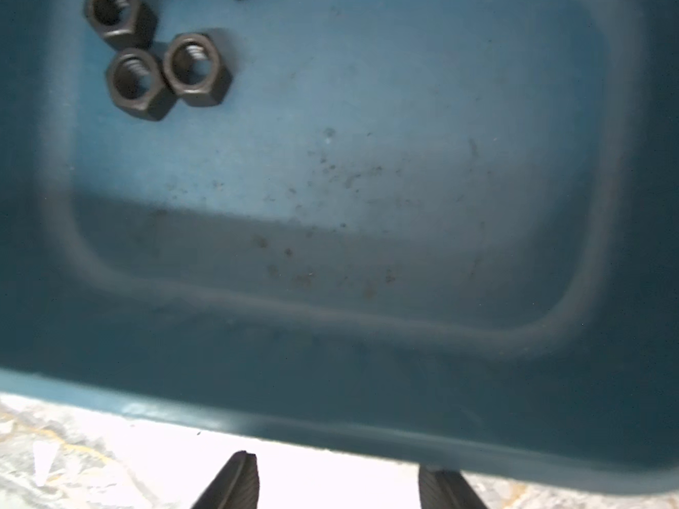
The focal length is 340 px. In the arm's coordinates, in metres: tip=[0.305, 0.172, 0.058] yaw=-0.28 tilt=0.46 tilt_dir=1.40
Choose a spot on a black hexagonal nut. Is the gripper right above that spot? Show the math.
Black hexagonal nut: at (195, 70)
Spot straight below the gripper: (351, 402)
Gap right in the picture ≈ -0.062 m
Gap up in the picture ≈ 0.124 m
Picture right, in the arm's axes = (cos(yaw), sin(yaw)) = (cos(-0.28), sin(-0.28)) = (0.961, -0.276)
Picture up, in the arm's axes = (-sin(yaw), cos(yaw)) = (0.276, 0.961)
Move = gap right × picture right + gap up × picture up = -0.062 × (0.961, -0.276) + 0.124 × (0.276, 0.961) = (-0.025, 0.136) m
Target = tip + move = (0.305, 0.172) + (-0.025, 0.136) = (0.280, 0.308) m
Distance to move = √((-0.025)² + 0.136²) = 0.138 m
Lined up (within 0.02 m)? 0.138 ≥ 0.02, so no
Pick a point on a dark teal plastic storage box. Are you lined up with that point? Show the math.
Dark teal plastic storage box: at (489, 243)
Spot straight below the gripper: (351, 402)
Gap right in the picture ≈ 0.054 m
Gap up in the picture ≈ 0.061 m
Picture right, in the arm's axes = (cos(yaw), sin(yaw)) = (cos(-0.28), sin(-0.28)) = (0.961, -0.276)
Picture up, in the arm's axes = (-sin(yaw), cos(yaw)) = (0.276, 0.961)
Move = gap right × picture right + gap up × picture up = 0.054 × (0.961, -0.276) + 0.061 × (0.276, 0.961) = (0.069, 0.044) m
Target = tip + move = (0.305, 0.172) + (0.069, 0.044) = (0.374, 0.216) m
Distance to move = √(0.069² + 0.044²) = 0.082 m
Lined up (within 0.02 m)? 0.082 ≥ 0.02, so no
